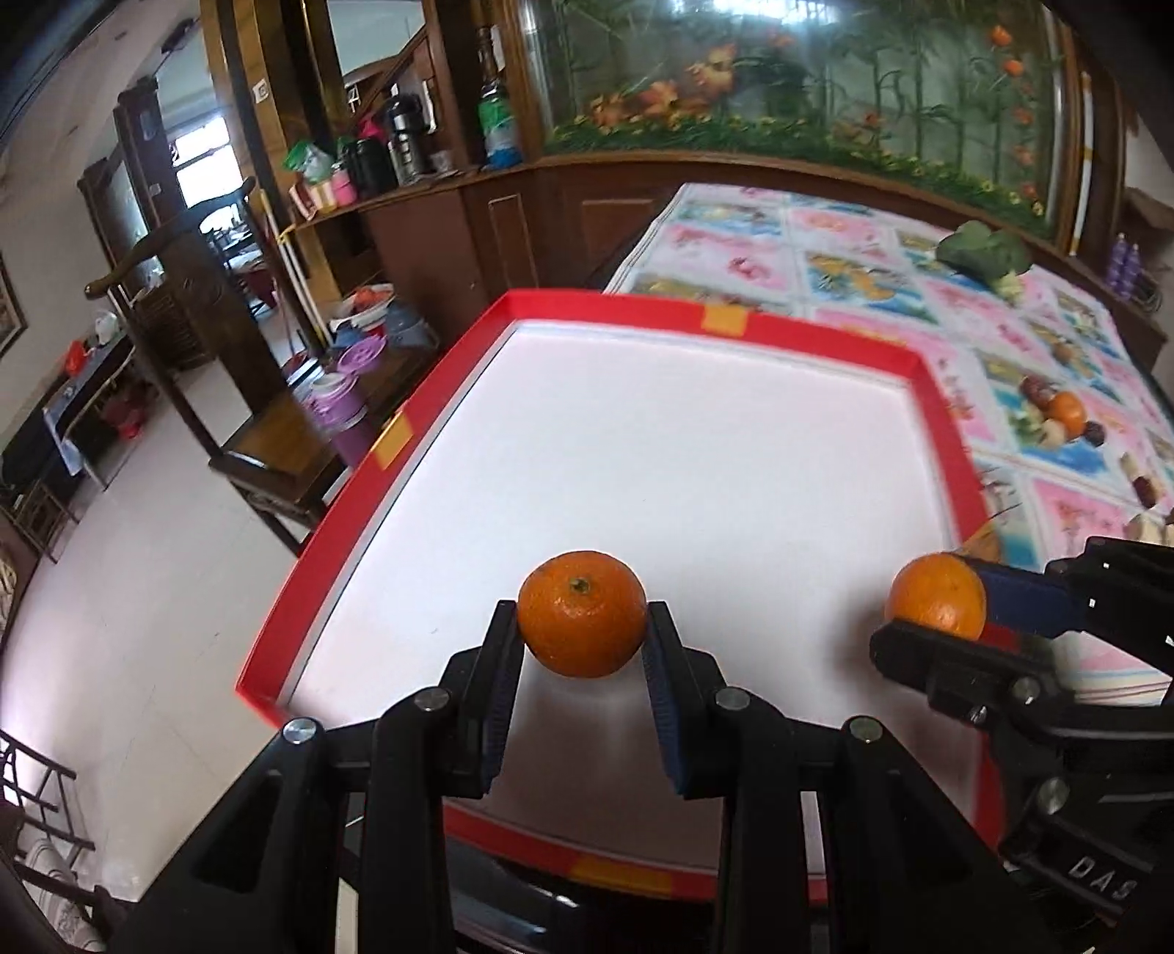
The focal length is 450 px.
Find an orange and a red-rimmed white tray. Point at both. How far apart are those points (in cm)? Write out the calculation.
Orange: at (580, 607), depth ≈ 10.1 cm
Red-rimmed white tray: at (764, 465), depth ≈ 18.3 cm
Offset across the image ≈ 8.7 cm
Depth offset = 18.3 - 10.1 = 8.2 cm
Distance = sqrt(offset across the image^2 + depth offset^2) = sqrt(8.7^2 + 8.2^2) = 12.0 cm
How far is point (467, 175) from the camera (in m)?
1.099
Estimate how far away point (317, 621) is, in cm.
14.6
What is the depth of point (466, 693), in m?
0.078
